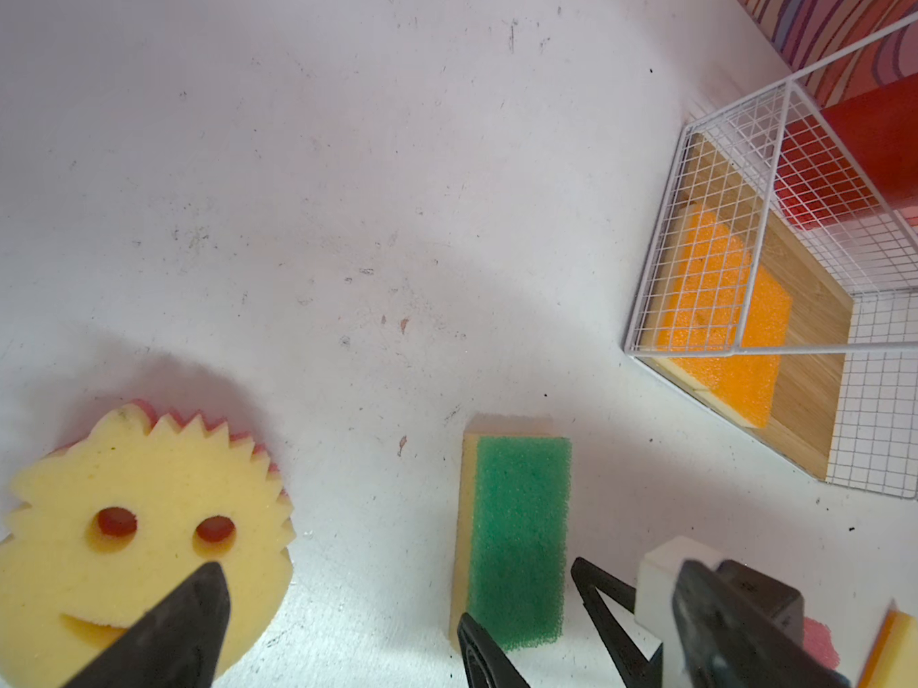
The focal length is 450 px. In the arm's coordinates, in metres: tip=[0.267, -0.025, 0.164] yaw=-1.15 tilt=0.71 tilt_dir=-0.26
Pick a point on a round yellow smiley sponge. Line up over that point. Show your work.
Round yellow smiley sponge: at (69, 580)
Spot straight below the gripper: (298, 460)
Offset right in the image ≈ -0.084 m
Offset up in the image ≈ -0.025 m
Image right, in the arm's axes = (cos(yaw), sin(yaw)) = (cos(-1.15), sin(-1.15)) = (0.408, -0.913)
Image up, in the arm's axes = (-sin(yaw), cos(yaw)) = (0.913, 0.408)
Move = offset right · image right + offset up · image up = -0.084 · (0.408, -0.913) + (-0.025) · (0.913, 0.408) = (-0.057, 0.066) m
Goal = tip + move = (0.267, -0.025) + (-0.057, 0.066) = (0.210, 0.041) m
Distance to move = √((-0.057)² + 0.066²) = 0.087 m
Lined up already (within 0.02 m)? 0.087 ≥ 0.02, so no
